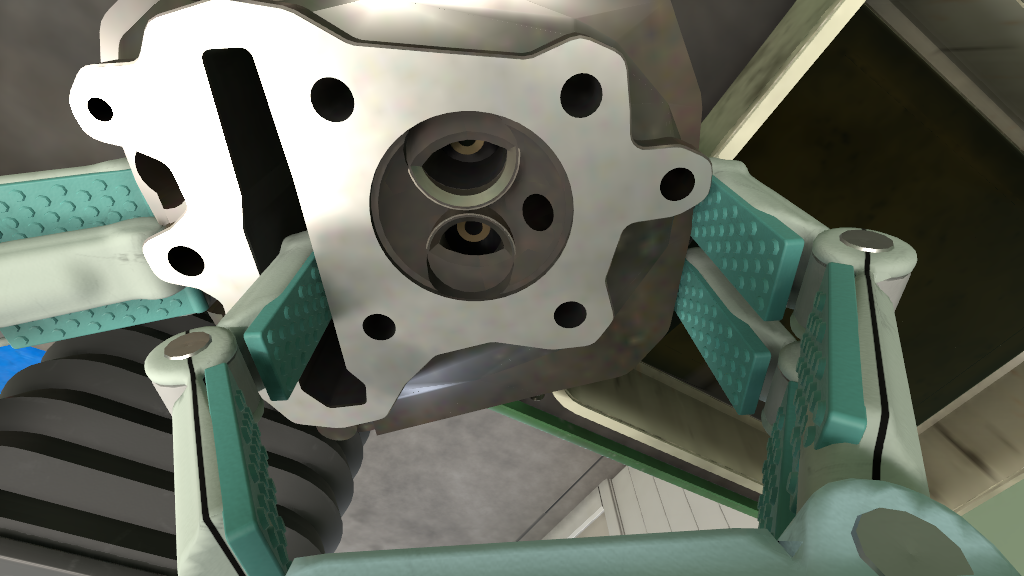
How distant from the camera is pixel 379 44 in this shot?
0.095 meters

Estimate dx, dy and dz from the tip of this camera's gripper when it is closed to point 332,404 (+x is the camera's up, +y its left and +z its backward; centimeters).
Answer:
(-4.1, 5.3, -1.5)

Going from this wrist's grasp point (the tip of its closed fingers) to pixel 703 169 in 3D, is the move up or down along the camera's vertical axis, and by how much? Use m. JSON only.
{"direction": "up", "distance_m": 0.020}

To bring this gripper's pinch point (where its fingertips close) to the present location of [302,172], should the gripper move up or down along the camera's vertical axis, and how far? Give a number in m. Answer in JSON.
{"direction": "up", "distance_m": 0.019}

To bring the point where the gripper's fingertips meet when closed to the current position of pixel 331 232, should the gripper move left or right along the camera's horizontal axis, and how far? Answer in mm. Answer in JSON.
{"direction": "left", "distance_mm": 42}

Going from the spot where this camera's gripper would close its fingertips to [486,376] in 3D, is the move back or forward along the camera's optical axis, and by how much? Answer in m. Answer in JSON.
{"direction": "forward", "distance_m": 0.021}

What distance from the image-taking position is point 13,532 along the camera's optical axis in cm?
29.8

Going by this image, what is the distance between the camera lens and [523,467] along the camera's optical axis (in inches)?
71.98

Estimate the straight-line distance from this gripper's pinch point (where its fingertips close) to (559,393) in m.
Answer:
0.151

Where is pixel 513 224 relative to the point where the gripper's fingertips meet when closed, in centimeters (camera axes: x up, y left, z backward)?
(1.0, -0.1, 0.4)

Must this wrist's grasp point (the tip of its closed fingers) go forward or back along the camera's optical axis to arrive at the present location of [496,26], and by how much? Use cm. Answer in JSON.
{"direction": "back", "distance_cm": 3.1}

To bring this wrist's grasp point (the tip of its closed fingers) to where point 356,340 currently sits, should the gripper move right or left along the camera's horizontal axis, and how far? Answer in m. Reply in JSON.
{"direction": "left", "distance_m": 0.042}

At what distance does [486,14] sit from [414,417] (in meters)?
0.118

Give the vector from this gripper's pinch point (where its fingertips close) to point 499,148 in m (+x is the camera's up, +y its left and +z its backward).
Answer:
(0.033, 0.003, -0.008)

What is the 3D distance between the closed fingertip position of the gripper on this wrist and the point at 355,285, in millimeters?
40

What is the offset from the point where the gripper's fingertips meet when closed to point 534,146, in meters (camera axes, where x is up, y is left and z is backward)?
(0.025, -0.005, 0.022)

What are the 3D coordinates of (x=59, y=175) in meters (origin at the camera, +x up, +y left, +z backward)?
(0.028, 0.111, -0.120)

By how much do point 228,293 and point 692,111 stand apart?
0.120 meters

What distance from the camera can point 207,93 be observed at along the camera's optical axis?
9.8 cm

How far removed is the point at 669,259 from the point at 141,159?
0.135m
